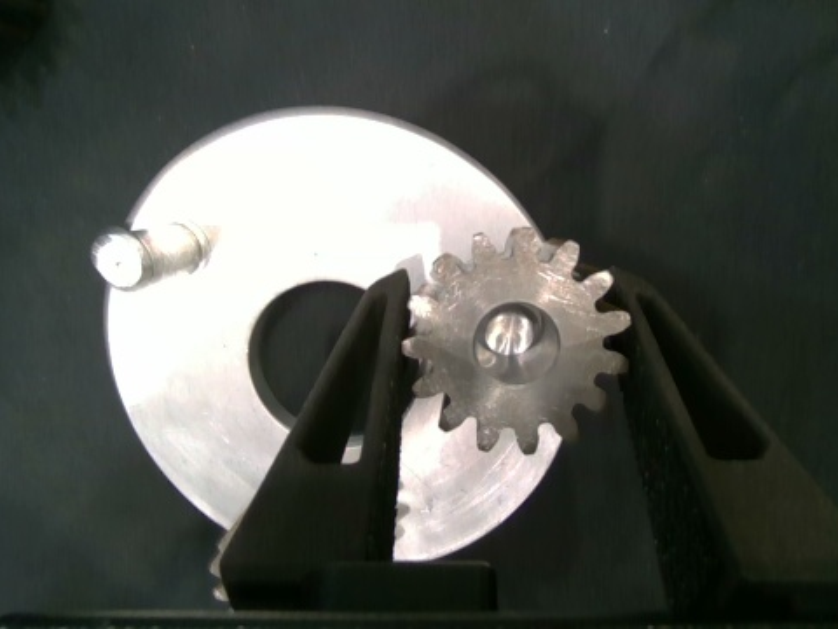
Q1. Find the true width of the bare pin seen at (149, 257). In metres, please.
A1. 0.013

